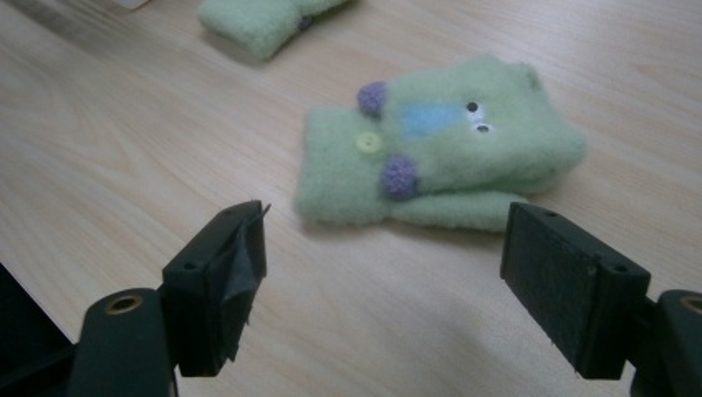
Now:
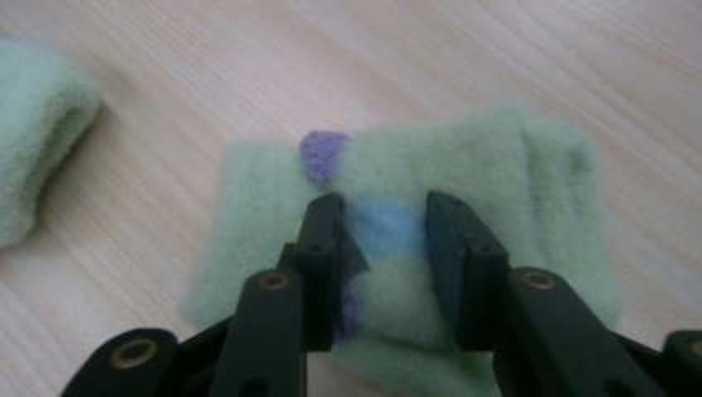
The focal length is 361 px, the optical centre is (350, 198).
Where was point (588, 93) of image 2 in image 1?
[543, 63]
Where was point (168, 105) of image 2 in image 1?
[256, 99]
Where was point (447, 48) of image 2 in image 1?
[442, 49]
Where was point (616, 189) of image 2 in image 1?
[577, 112]
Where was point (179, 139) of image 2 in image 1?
[266, 117]
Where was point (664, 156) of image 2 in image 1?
[604, 90]
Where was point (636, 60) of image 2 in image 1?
[569, 43]
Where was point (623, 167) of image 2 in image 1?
[578, 99]
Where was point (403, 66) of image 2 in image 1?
[415, 62]
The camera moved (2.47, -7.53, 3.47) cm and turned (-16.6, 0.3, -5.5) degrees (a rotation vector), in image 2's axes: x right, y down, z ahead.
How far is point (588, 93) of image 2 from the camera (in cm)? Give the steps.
Same point in image 1: (543, 63)
Lens distortion: small
Corrected for the turn = (543, 63) rotated by (16.6, -0.3, 5.5) degrees = (591, -50)
Shift in y = -50 - 93 = -143 px
Pixels from centre = -50 - 198 = -248 px
Depth = (focal length · move down - pixels from centre · move ahead) / shift = (361 · (-7.53) - (-248) · 3.47) / (-143) = (-2718.33 - (-860.56)) / (-143) = -1857.77 / (-143) = 13.0 cm
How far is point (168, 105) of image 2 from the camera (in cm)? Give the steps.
Same point in image 1: (256, 99)
Lens distortion: small
Corrected for the turn = (256, 99) rotated by (16.6, -0.3, 5.5) degrees = (257, -38)
Shift in y = -38 - 105 = -143 px
Pixels from centre = -38 - 198 = -236 px
Depth = (focal length · move down - pixels from centre · move ahead) / shift = (361 · (-7.53) - (-236) · 3.47) / (-143) = (-2718.33 - (-818.92)) / (-143) = -1899.41 / (-143) = 13.3 cm
